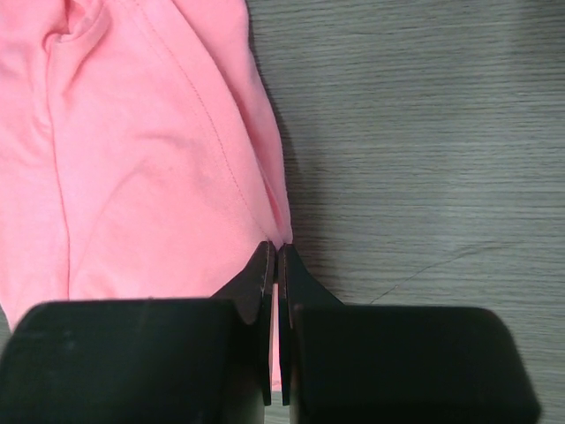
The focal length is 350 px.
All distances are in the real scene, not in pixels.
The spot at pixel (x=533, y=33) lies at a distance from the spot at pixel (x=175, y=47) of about 17 cm.
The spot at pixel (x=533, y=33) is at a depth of 15 cm.
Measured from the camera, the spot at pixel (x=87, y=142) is 20 cm away.
